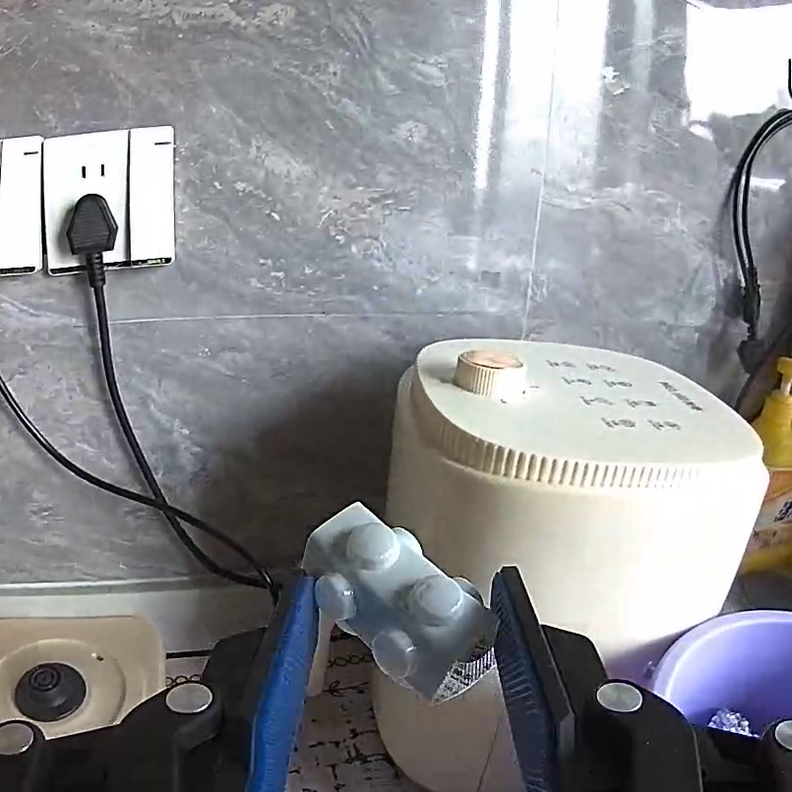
For someone standing behind the camera and facing the same way, is the cream cooker to their right or left of the grey-blue toy brick located at <396, 610>?
right
Which of the image's two halves, left or right, should you print if you want the cream cooker in the print?
right
With view-space z negative in front of the camera, would the grey-blue toy brick located at <396, 610> or the cream cooker have a z of greater magnitude? Answer the grey-blue toy brick located at <396, 610> or the cream cooker.
the cream cooker
